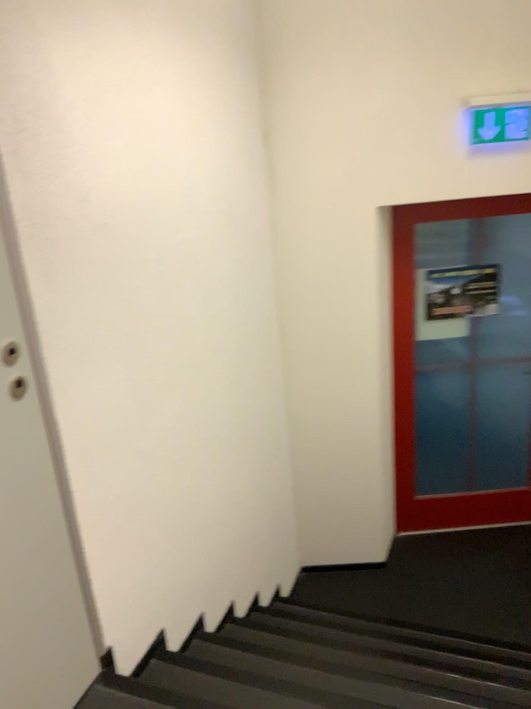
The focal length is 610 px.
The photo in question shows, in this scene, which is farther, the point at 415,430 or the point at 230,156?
the point at 415,430

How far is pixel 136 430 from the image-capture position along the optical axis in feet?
6.10

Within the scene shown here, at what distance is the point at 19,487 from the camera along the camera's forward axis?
1.42 metres

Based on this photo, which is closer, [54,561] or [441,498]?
[54,561]

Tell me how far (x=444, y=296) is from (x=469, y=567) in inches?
62.7

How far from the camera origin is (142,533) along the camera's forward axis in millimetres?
1916

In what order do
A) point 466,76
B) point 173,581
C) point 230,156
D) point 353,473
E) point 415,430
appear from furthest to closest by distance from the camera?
point 415,430, point 353,473, point 466,76, point 230,156, point 173,581

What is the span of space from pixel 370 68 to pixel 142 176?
1.47 meters

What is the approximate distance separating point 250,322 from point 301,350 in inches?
22.8

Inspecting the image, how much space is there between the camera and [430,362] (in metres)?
3.56

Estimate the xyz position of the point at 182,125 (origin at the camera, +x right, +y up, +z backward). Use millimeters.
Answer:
(-273, 751, -1999)

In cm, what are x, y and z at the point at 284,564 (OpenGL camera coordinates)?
(10, -110, -321)

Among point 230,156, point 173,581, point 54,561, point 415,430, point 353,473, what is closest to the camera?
point 54,561

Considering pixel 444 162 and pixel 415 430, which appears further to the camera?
pixel 415 430

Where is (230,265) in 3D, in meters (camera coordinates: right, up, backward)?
(-0.14, 0.35, -2.43)

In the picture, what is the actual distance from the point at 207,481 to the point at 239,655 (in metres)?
0.62

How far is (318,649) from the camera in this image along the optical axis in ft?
7.90

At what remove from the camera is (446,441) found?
374cm

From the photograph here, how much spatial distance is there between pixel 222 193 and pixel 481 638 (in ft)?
7.54

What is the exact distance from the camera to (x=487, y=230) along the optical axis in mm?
3336

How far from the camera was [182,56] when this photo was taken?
1.98 meters

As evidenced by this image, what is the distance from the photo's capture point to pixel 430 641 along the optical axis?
2.72m

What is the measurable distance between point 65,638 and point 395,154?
2.38 meters
